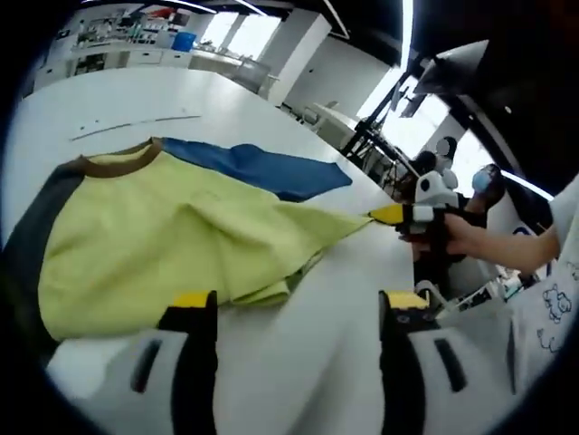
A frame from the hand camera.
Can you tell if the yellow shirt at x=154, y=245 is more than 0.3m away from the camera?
no

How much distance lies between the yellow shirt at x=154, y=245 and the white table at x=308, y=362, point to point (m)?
0.173m

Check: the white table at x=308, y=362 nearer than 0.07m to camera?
no

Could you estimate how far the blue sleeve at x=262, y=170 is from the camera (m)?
0.307m

